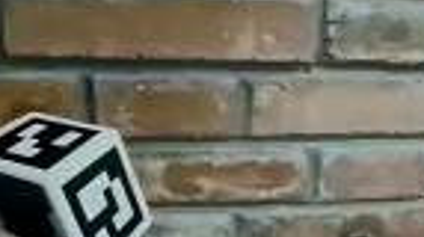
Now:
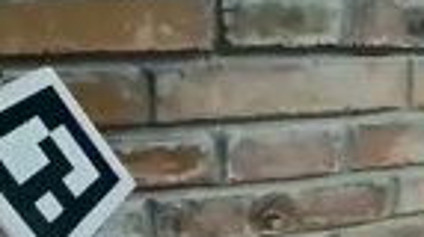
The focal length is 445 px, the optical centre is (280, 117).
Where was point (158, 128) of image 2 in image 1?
[252, 142]
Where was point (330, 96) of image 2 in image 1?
out of view
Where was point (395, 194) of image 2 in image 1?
out of view
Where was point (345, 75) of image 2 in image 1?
out of view
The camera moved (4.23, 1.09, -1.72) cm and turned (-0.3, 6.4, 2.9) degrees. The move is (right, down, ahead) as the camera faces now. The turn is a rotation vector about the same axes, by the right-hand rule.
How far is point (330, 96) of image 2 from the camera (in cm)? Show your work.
Same point in image 1: out of view, so can't triangulate
Estimated depth ≈ 40.9 cm
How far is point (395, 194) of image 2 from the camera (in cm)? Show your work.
Same point in image 1: out of view, so can't triangulate
Estimated depth ≈ 46.2 cm
